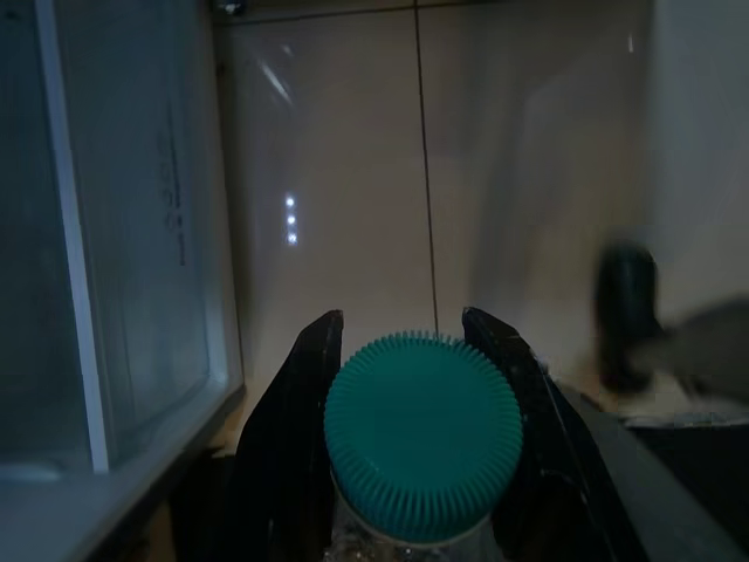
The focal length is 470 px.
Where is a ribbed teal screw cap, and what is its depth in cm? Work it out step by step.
Position in the image: (425, 427)
Opposite edges: (329, 453), (520, 421)
Size in pixels = √((520 − 329)² + (453 − 421)²) = 194 px
Actual size ≈ 2.9 cm
Depth = focal length × actual size ÷ size in pixels = 470 × 2.9 ÷ 194 = 7.0 cm
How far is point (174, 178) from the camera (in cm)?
48.8
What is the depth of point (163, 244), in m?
0.463
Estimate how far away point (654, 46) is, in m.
0.575
